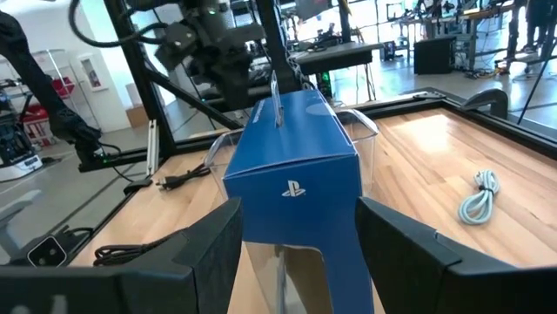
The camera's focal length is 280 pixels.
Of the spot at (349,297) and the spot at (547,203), the spot at (349,297) is higher.
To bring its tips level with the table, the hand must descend 18 centimeters.
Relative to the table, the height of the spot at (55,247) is 3 centimeters.
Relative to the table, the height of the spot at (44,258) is 3 centimeters.
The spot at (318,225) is 15 centimeters above the table.
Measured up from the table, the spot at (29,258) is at 5 centimeters.
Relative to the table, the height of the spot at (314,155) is 19 centimeters.
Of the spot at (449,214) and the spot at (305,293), the spot at (305,293) is higher.
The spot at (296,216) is 16 centimeters above the table.
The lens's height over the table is 24 centimeters.
